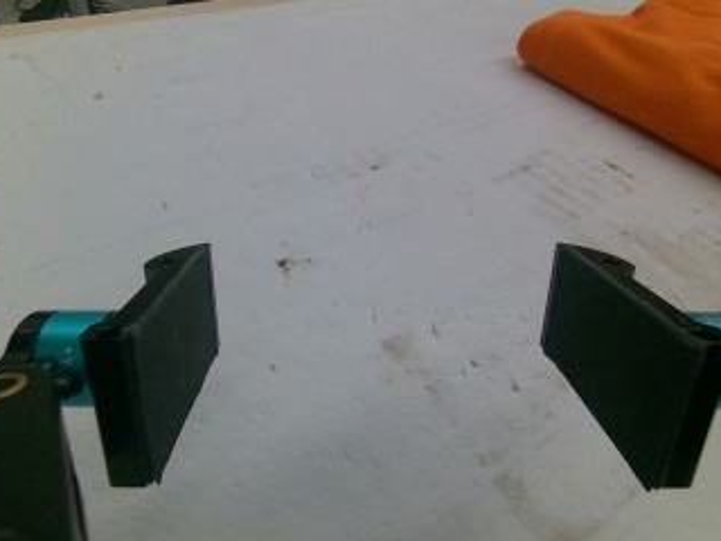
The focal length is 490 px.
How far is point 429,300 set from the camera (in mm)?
176

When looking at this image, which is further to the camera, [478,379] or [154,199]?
[154,199]

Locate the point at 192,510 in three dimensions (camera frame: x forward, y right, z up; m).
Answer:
(0.119, -0.042, -0.059)

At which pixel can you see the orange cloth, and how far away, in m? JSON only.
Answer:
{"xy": [697, 77], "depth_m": 0.257}

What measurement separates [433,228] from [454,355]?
0.06 metres

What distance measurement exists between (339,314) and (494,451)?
2.52 inches

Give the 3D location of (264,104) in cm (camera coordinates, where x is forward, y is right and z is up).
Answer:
(25.9, -5.1, 8.9)

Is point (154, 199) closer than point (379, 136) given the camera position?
Yes

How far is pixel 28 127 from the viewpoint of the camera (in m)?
0.22

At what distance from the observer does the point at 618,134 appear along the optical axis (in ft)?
0.92

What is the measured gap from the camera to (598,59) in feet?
0.94

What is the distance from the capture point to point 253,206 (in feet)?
0.66

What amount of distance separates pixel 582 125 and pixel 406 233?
0.15 m

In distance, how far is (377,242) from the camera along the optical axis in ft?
0.64

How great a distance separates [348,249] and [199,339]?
0.10m

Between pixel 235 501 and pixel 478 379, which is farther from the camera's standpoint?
pixel 478 379

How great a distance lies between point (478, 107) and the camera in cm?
28.5

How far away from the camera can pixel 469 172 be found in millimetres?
236
